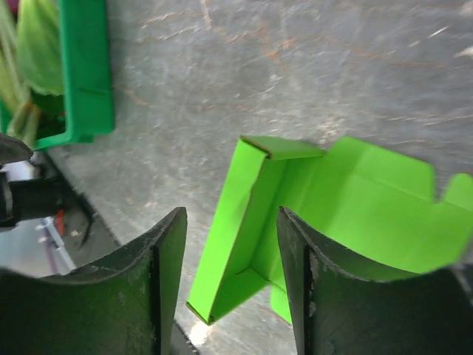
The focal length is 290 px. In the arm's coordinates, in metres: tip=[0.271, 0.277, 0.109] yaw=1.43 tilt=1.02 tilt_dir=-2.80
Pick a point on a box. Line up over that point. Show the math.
Box: pixel (244, 214)
Spot straight below the gripper: (252, 208)
Offset right in the picture ≈ -0.006 m
Offset up in the picture ≈ -0.004 m
Picture right, in the arm's axes = (cos(yaw), sin(yaw)) = (cos(1.43), sin(1.43)) = (0.140, 0.990)
Picture up, in the arm's axes = (-sin(yaw), cos(yaw)) = (-0.990, 0.140)
Move = offset right * picture right + offset up * picture up = -0.006 * (0.140, 0.990) + (-0.004) * (-0.990, 0.140) = (0.003, -0.006) m
Target = tip + move = (0.271, 0.277) + (0.003, -0.006) = (0.274, 0.271) m
Distance to move = sqrt(0.003^2 + (-0.006)^2) = 0.007 m
Lined up before the move (within 0.02 m)? 0.007 < 0.02, so yes
